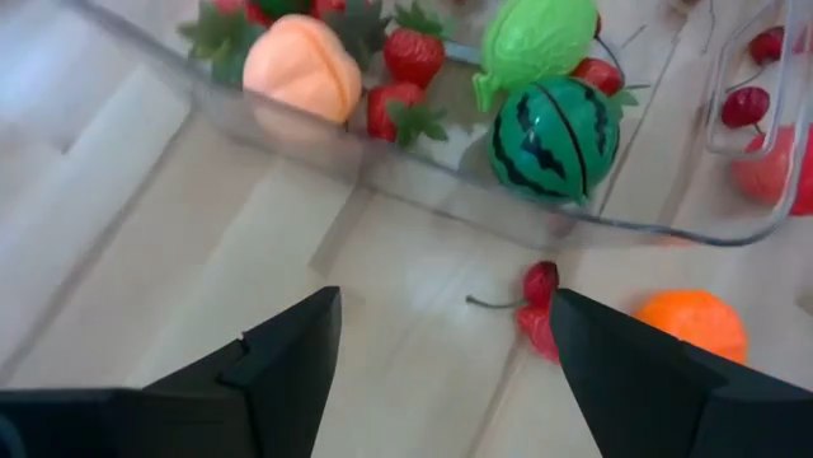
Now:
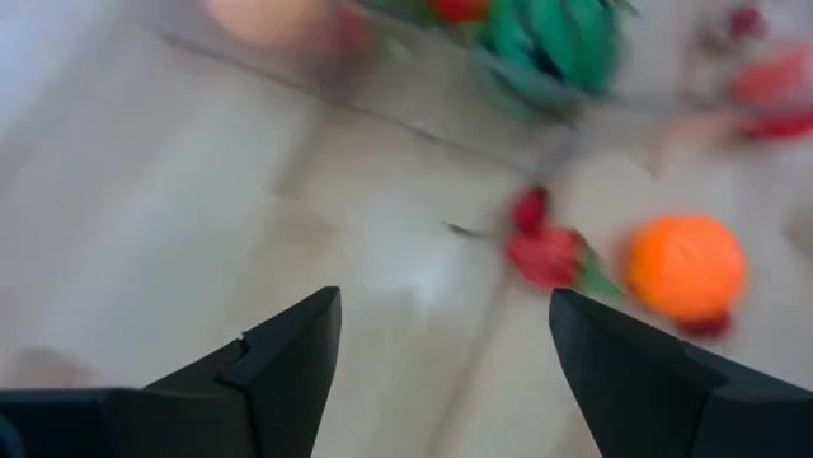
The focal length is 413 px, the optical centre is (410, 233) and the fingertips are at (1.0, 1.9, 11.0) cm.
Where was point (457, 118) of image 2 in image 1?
[474, 199]
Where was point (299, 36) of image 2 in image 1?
[335, 131]
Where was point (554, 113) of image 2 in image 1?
[562, 195]
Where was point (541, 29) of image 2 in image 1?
[542, 132]
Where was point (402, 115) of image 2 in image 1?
[426, 200]
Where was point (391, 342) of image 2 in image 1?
[412, 400]
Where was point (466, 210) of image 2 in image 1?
[480, 283]
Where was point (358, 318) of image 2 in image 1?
[381, 376]
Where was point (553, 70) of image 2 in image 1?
[555, 166]
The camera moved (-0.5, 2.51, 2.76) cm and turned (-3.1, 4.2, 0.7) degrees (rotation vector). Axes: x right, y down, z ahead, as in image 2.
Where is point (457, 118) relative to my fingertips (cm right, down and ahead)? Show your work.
In image 1: (474, 199)
Lens distortion: small
Corrected for the turn = (474, 199) rotated by (3.1, -4.2, -0.7) degrees = (443, 176)
Parallax in y = 176 - 118 = 58 px
Pixels from centre = 176 - 233 = -57 px
Depth = (focal length × move down - pixels from centre × move ahead) / parallax = (413 × 2.51 - (-57) × 2.76) / 58 = (1036.63 - (-157.32)) / 58 = 1193.95 / 58 = 20.6 cm
Right of the camera = (x - centre x) × depth / focal length = (457 - 410) × 20.6 / 413 = 2.3 cm
Down from the camera = (y - centre y) × depth / focal length = (118 - 233) × 20.6 / 413 = -5.7 cm
From the fingertips = (right, down, depth) - fingertips = (2.3, -5.7, 20.6) - (1.0, 1.9, 11.0) = (1.3, -7.6, 9.6) cm
Between the fingers? no
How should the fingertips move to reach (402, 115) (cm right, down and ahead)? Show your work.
In image 1: (426, 200)
Lens distortion: small
Corrected for the turn = (426, 200) rotated by (3.1, -4.2, -0.7) degrees = (395, 177)
Parallax in y = 177 - 115 = 62 px
Pixels from centre = 177 - 233 = -56 px
Depth = (focal length × move down - pixels from centre × move ahead) / parallax = (413 × 2.51 - (-56) × 2.76) / 62 = (1036.63 - (-154.56)) / 62 = 1191.19 / 62 = 19.2 cm
Right of the camera = (x - centre x) × depth / focal length = (402 - 410) × 19.2 / 413 = -0.4 cm
Down from the camera = (y - centre y) × depth / focal length = (115 - 233) × 19.2 / 413 = -5.5 cm
From the fingertips = (right, down, depth) - fingertips = (-0.4, -5.5, 19.2) - (1.0, 1.9, 11.0) = (-1.4, -7.4, 8.2) cm
Between the fingers? no
